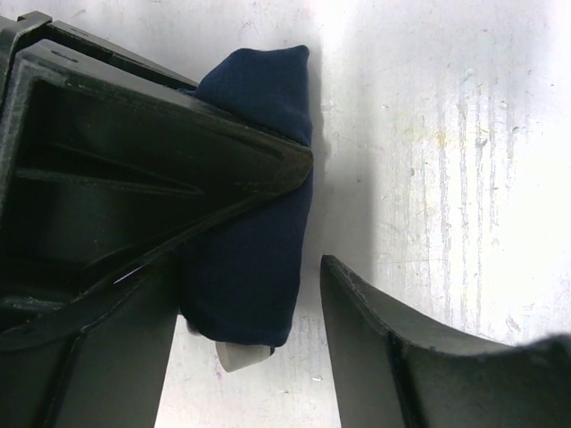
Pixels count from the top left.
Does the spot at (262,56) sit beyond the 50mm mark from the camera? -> Yes
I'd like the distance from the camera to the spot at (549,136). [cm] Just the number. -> 13.2
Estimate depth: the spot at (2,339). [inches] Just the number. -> 2.5
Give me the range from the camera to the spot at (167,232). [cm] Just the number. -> 10.8
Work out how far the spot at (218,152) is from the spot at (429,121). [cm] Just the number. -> 7.7
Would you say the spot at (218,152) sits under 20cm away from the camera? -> Yes
